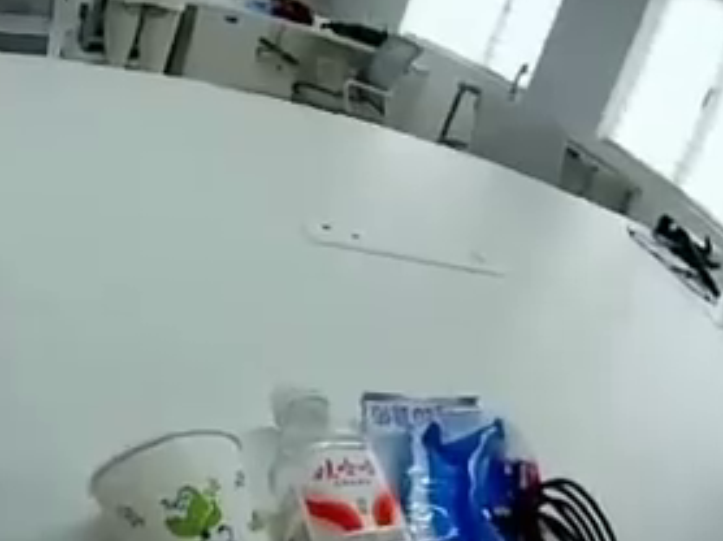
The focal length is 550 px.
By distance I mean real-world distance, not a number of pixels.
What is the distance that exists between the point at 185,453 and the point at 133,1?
263.5 cm

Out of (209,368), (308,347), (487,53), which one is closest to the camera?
(209,368)

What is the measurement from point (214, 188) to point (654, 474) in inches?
22.29

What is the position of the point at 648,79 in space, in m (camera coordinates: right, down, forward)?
(1.648, -1.058, 2.624)

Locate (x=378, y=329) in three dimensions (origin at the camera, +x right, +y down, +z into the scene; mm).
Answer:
(15, 50, 478)

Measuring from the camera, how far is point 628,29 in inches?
103.30

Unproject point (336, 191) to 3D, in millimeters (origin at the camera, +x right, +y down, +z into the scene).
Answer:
(-31, -106, 732)

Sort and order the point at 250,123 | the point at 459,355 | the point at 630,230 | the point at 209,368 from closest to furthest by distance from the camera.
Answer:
the point at 209,368 → the point at 459,355 → the point at 250,123 → the point at 630,230

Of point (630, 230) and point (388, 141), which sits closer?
point (388, 141)

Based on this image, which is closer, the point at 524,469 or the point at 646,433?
the point at 524,469

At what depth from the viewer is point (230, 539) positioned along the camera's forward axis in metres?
0.190

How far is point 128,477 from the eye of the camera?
0.197 m

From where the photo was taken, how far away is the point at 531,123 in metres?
1.959

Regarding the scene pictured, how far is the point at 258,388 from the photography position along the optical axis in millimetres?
353

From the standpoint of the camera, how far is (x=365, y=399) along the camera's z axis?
1.193 ft

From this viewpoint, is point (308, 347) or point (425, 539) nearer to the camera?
point (425, 539)

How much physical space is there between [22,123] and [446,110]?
3177 mm

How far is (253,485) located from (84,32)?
288.2cm

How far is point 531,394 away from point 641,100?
110.54 inches

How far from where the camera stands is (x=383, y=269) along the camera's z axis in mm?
586

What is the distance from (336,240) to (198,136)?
0.280 m

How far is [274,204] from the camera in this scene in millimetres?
619

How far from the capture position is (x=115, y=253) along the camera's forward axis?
16.27 inches
